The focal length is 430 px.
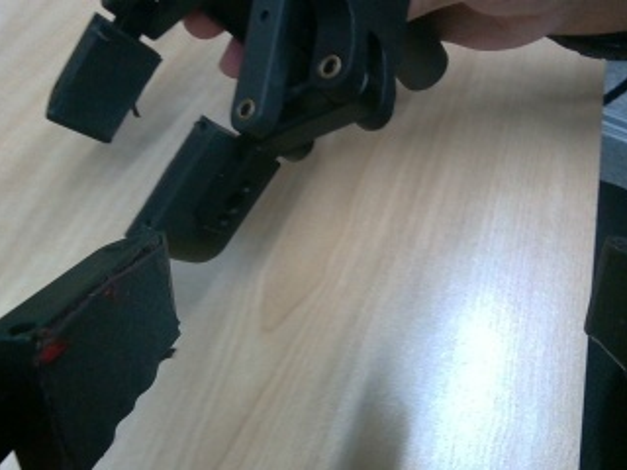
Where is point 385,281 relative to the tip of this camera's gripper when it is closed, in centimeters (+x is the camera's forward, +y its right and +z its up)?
(6.8, 1.3, -1.3)

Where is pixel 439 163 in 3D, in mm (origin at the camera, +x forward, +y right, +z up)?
(214, 65, 37)

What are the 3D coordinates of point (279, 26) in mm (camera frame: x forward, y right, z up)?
(102, -8, 50)

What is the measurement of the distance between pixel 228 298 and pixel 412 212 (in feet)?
0.30

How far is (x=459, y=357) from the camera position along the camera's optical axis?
0.539ft

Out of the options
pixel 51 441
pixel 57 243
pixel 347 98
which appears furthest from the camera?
pixel 57 243

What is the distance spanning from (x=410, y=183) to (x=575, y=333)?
0.322 ft

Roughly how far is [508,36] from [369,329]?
0.443 feet

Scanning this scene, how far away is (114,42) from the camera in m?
0.16

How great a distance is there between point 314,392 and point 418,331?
48 millimetres

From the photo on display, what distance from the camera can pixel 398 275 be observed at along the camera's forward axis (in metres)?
0.18

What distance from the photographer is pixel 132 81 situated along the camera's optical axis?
0.17 meters

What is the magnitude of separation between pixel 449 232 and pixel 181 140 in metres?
0.14

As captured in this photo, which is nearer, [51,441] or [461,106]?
[51,441]

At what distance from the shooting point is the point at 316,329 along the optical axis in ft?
0.55

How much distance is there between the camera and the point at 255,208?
7.70 inches

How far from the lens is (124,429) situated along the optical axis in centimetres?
14.9

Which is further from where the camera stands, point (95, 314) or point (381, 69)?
point (381, 69)

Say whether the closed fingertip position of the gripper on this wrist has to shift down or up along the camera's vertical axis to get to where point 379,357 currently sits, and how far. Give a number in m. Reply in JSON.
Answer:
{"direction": "down", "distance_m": 0.041}

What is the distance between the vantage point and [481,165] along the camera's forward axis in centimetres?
21.5

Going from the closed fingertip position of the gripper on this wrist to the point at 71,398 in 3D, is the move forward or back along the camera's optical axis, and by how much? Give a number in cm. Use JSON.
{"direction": "back", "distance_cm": 4.9}

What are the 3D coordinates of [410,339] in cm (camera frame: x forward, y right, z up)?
(16.7, 3.9, -4.2)

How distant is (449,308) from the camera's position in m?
0.17

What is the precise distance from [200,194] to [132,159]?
11.4 centimetres

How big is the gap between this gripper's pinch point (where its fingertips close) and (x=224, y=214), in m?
0.04

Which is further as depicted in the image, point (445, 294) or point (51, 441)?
point (445, 294)

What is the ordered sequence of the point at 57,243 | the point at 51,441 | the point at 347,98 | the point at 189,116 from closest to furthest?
1. the point at 51,441
2. the point at 347,98
3. the point at 57,243
4. the point at 189,116
